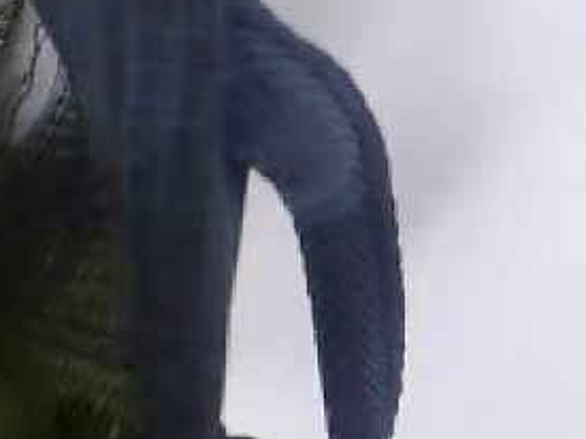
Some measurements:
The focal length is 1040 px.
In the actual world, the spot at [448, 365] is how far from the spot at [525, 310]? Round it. 3 cm.
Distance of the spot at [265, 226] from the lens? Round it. 30 cm.
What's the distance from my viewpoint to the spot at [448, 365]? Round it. 31 cm.
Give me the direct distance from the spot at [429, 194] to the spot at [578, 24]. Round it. 7 cm.
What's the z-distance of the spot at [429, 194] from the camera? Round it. 31 cm.
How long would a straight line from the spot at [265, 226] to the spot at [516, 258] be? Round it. 8 cm.
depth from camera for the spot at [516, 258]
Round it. 32 cm.
